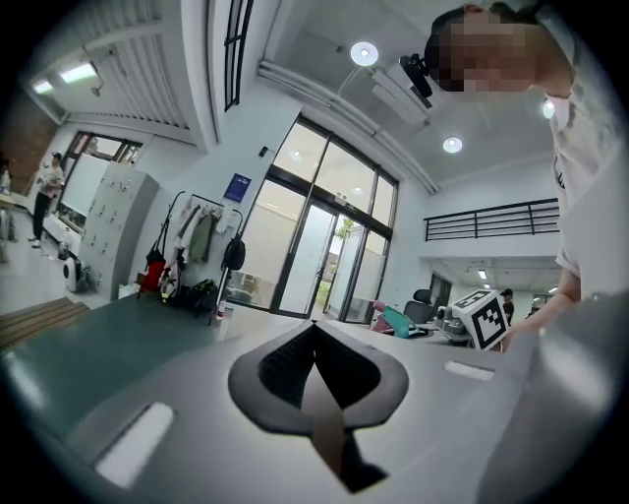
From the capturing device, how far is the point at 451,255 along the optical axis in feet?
10.53

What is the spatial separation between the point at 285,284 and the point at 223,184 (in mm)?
2004

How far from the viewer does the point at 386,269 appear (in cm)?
371.2

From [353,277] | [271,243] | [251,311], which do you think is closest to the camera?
[251,311]

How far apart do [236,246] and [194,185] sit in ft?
4.07

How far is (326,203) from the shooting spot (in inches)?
120.17

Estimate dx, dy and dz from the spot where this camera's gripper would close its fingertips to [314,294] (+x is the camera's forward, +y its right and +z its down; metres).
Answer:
(2.808, -0.025, 0.857)

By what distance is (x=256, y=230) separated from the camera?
250.9cm

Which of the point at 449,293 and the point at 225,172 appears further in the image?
the point at 449,293

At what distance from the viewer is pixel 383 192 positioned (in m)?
3.94

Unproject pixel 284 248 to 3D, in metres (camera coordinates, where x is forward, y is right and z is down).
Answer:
(2.717, -0.560, -0.018)

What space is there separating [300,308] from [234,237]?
180.5 centimetres

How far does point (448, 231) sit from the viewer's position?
350.3cm

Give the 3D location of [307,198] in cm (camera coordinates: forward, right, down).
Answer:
(285.5, -15.3, -101.2)

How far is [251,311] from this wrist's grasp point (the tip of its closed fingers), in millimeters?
722

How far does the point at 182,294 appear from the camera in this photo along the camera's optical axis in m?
1.54

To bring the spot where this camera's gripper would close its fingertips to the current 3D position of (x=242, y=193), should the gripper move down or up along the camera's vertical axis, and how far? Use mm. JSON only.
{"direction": "up", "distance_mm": 929}

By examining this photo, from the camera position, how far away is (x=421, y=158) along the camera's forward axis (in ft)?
12.92

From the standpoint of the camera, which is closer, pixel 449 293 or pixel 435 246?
pixel 435 246

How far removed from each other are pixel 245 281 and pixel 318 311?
6.049ft

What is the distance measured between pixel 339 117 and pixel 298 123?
3.352 feet

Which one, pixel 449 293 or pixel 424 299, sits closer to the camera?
pixel 424 299

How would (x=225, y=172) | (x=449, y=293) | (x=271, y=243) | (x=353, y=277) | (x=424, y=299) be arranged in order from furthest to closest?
1. (x=449, y=293)
2. (x=353, y=277)
3. (x=271, y=243)
4. (x=225, y=172)
5. (x=424, y=299)

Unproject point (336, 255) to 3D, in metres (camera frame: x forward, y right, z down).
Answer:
(3.474, 0.512, 0.140)

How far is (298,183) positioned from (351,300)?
2.76m

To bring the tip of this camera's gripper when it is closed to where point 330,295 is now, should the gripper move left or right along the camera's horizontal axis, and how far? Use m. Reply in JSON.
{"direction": "right", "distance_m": 0.388}

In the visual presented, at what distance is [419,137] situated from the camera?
328.1cm
